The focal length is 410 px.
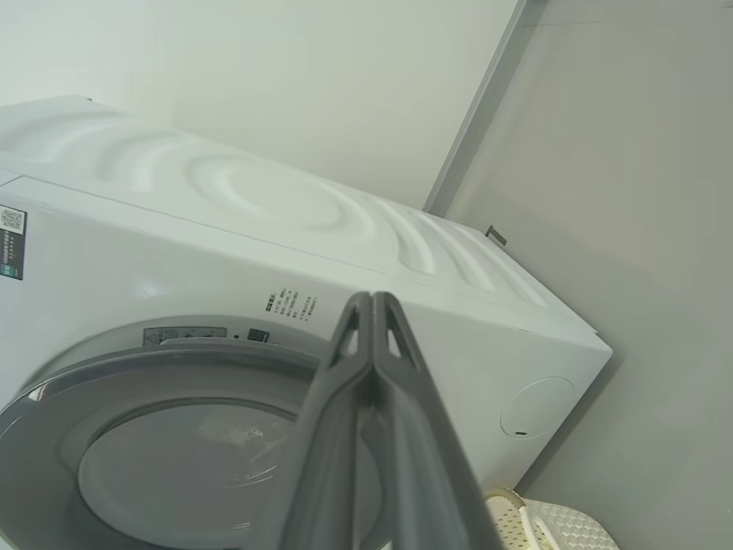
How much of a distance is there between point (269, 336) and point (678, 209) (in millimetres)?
530

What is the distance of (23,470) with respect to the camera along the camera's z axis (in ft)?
1.23

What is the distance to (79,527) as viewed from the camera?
1.546ft

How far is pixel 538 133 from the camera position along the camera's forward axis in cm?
85.1

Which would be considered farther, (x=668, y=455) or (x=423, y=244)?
(x=423, y=244)

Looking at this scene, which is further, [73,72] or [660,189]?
[73,72]

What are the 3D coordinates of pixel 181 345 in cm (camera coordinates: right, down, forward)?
(-16.2, 6.2, 35.1)

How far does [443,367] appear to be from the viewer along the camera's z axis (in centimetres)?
47.4

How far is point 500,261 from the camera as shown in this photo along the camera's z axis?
2.430 feet

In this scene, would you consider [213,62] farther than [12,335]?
Yes

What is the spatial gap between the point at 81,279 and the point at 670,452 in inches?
24.94

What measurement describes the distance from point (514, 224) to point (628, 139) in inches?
9.90

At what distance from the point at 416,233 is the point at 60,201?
49.6 centimetres

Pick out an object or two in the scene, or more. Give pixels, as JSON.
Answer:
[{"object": "door", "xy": [181, 461]}]

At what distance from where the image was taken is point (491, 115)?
1.05 meters

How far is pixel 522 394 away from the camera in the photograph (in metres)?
0.52

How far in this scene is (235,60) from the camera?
853mm

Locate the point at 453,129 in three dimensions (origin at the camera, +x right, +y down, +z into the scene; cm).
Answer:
(20.4, -34.3, 99.4)
